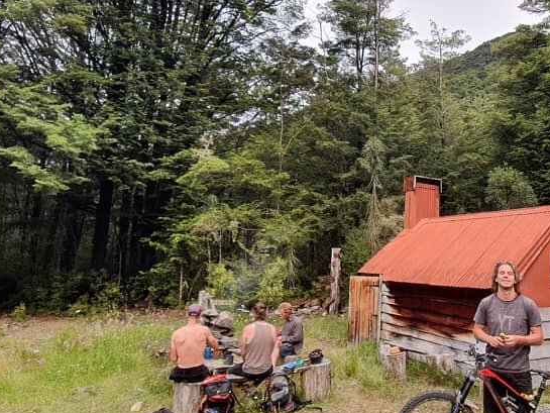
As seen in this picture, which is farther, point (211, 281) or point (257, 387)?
point (211, 281)

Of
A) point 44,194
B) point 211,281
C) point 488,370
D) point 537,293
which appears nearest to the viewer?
point 488,370

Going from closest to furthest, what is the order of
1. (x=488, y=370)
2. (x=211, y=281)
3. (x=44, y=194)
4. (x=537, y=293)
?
(x=488, y=370) < (x=537, y=293) < (x=211, y=281) < (x=44, y=194)

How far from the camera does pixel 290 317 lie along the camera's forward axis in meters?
8.67

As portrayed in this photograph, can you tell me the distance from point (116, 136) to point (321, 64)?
30.9 ft

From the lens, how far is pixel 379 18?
19977mm

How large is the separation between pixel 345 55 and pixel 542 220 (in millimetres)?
14863

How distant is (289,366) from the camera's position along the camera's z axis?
24.6ft

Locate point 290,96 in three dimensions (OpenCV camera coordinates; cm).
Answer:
(93, -519, 2088)

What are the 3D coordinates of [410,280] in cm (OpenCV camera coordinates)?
(316, 170, 968)

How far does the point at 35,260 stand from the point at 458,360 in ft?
77.3

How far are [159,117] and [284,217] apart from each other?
755 cm

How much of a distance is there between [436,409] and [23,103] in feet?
61.9

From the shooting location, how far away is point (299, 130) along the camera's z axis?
19396 mm

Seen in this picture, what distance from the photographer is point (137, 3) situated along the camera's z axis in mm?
22311

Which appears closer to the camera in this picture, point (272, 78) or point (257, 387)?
point (257, 387)

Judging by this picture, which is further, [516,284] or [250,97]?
[250,97]

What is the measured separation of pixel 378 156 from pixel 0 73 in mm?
14819

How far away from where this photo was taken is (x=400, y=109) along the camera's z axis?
19184 millimetres

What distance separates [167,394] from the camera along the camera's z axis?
8.75 meters

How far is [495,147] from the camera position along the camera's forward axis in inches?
777

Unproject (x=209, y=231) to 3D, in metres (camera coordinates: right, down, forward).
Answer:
(-2.26, 0.96, 18.01)

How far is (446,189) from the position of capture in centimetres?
2018
